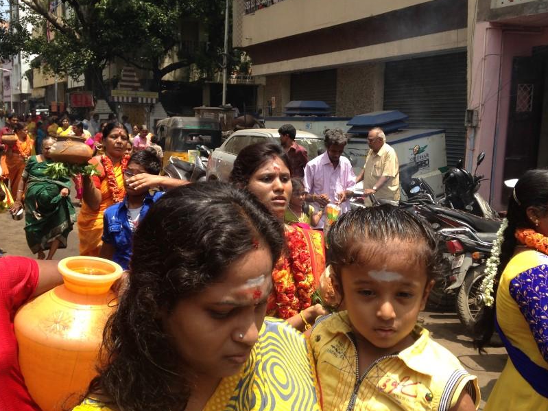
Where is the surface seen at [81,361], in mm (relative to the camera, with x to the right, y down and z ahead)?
(-533, 432, 1576)

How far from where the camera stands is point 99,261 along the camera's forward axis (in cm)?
186

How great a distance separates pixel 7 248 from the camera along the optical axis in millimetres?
7888

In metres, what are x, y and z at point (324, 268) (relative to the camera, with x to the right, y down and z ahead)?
(0.21, 0.26, 2.37)

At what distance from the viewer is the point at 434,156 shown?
9.12 m

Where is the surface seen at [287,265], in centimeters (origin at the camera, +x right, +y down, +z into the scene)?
(6, 24, 231)

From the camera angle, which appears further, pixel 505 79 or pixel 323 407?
pixel 505 79

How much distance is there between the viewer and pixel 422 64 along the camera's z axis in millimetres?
12026

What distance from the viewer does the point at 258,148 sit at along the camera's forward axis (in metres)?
2.54

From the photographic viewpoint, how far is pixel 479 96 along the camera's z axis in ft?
29.8

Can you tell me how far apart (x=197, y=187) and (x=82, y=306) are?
0.71m

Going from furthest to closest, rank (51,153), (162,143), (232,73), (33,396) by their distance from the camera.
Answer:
(232,73) > (162,143) > (51,153) > (33,396)

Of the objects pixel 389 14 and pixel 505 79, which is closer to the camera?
pixel 505 79

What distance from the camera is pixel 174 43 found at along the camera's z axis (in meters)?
22.7

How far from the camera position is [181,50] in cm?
2430

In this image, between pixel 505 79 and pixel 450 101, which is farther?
pixel 450 101

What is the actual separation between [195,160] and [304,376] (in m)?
10.5

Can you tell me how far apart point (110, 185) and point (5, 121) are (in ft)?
65.1

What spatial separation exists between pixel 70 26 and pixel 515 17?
1761 centimetres

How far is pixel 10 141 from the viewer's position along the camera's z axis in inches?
381

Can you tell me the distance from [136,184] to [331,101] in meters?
12.7

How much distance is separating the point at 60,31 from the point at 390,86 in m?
13.4

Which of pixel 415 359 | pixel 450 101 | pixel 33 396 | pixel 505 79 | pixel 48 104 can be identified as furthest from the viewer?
pixel 48 104
